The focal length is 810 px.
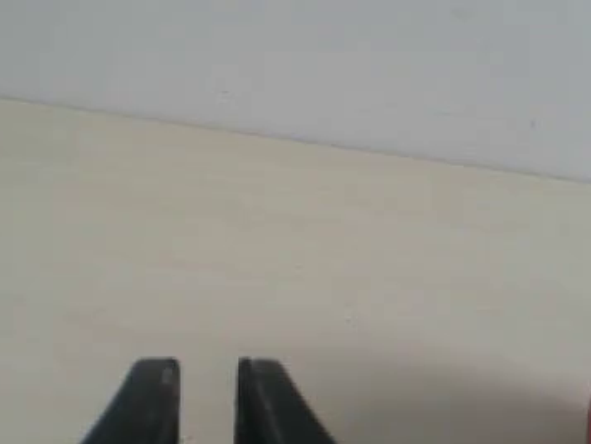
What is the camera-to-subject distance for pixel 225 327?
0.458 m

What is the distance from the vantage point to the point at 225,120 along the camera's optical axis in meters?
0.695

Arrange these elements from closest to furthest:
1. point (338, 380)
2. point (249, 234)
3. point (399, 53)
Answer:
point (338, 380), point (249, 234), point (399, 53)

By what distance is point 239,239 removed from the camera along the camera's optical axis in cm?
54.4

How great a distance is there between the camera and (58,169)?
1.914 feet

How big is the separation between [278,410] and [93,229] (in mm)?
442

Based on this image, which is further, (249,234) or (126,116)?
(126,116)

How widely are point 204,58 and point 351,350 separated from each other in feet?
1.008

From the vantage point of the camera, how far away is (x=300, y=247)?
0.547 metres

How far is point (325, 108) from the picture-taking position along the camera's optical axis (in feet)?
2.265

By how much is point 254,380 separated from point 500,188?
603 mm

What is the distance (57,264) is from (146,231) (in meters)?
0.071

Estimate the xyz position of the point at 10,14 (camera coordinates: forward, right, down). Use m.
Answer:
(0.641, -0.231, -0.169)

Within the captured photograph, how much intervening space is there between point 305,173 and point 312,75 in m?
0.086

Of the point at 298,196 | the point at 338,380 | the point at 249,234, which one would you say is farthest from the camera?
the point at 298,196

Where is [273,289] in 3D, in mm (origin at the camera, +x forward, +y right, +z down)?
(499, -13, 41)

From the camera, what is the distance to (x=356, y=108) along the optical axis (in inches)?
27.20

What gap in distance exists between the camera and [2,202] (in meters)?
0.529

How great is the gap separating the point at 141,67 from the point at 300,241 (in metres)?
0.224

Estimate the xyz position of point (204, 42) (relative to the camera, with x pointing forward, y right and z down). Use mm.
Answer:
(656, -74, -146)

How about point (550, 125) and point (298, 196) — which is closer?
point (298, 196)

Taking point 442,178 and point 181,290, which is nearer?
point 181,290

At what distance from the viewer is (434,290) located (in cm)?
53.0
